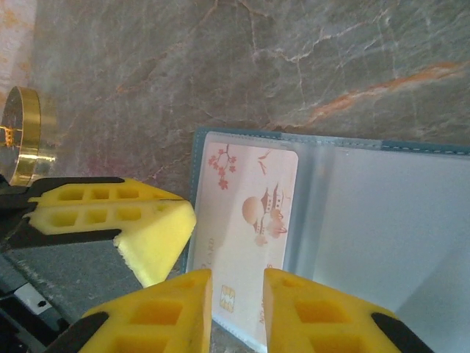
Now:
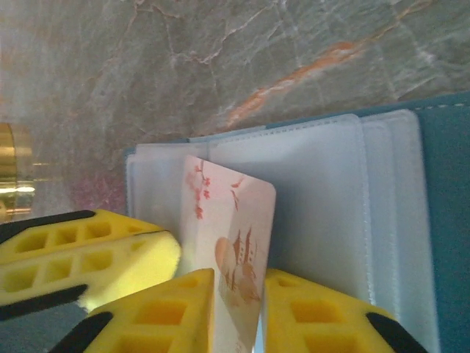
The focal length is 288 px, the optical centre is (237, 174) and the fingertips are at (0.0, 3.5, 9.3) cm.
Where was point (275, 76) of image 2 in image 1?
[367, 83]
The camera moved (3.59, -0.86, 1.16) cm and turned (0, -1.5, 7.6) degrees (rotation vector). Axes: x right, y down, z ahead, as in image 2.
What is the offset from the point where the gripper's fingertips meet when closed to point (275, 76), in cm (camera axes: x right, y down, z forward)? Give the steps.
In image 1: (367, 83)
Lens distortion: small
With the camera's turn undone = (367, 83) rotated by (0, 1.5, -7.6) degrees = (363, 65)
Parallax in x = 363 - 275 = 88 px
Pixels from centre = 363 - 237 = 126 px
Depth = (focal length * move right - pixels from centre * move ahead) / parallax = (288 * 3.59 - 126 * 1.16) / 88 = (1033.92 - 146.16) / 88 = 887.76 / 88 = 10.1 cm
Right of the camera = (x - centre x) * depth / focal length = (275 - 237) * 10.1 / 288 = 1.3 cm
Down from the camera = (y - centre y) * depth / focal length = (76 - 174) * 10.1 / 288 = -3.4 cm
From the fingertips = (right, down, depth) - fingertips = (1.3, -3.4, 10.1) - (0.0, 3.5, 9.3) = (1.3, -6.9, 0.8) cm
Is that point where the fingertips would close? no
